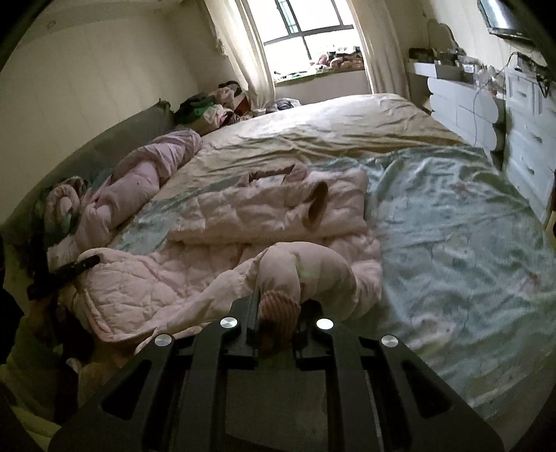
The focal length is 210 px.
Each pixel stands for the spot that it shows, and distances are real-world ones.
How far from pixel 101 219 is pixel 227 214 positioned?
0.822 metres

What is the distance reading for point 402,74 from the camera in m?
1.757

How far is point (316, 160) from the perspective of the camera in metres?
0.679

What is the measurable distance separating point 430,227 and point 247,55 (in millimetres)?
2760

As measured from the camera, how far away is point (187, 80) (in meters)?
2.325

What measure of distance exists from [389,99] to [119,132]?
2.233m

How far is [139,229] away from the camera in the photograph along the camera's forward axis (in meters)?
0.815

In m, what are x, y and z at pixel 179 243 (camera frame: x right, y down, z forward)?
(-0.258, 0.041, 0.529)

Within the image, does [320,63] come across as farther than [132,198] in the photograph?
Yes

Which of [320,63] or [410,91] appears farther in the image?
[320,63]

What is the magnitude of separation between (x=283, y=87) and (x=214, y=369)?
301.3cm

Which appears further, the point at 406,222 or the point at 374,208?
the point at 374,208

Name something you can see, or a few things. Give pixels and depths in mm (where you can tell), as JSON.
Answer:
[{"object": "pale green sheet", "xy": [452, 226], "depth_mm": 307}, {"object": "bright window", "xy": [306, 38]}, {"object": "tan sheet", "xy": [330, 129], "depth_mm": 881}]

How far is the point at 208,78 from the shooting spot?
2.385 metres

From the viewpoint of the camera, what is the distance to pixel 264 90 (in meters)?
2.278

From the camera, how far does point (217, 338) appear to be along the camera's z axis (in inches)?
2.57

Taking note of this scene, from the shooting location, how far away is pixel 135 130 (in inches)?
61.37

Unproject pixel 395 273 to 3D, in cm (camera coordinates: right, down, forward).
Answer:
(18.8, 7.2, 29.5)
